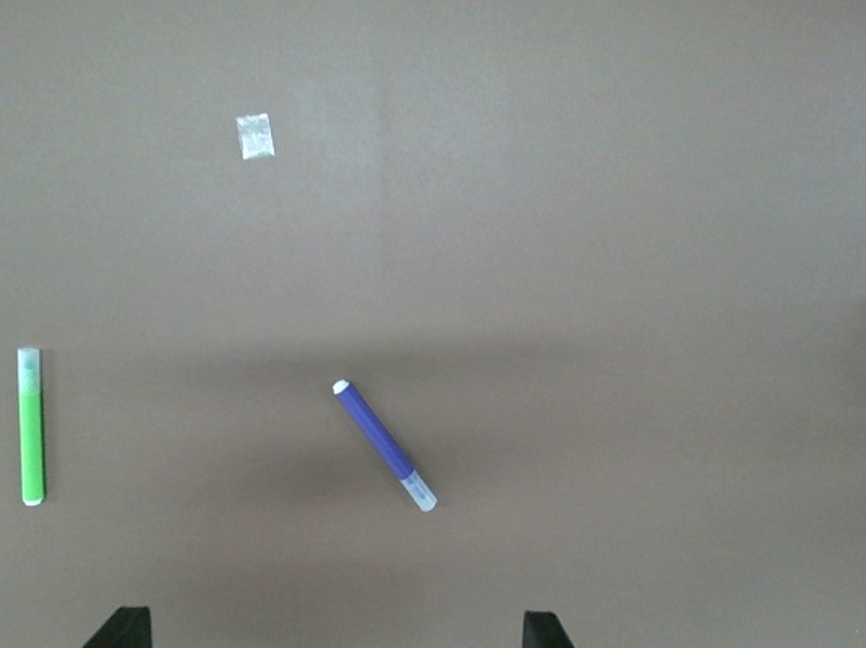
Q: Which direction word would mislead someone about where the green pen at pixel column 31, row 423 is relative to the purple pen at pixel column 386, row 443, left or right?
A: right
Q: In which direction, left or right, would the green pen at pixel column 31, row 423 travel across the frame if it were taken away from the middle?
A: left
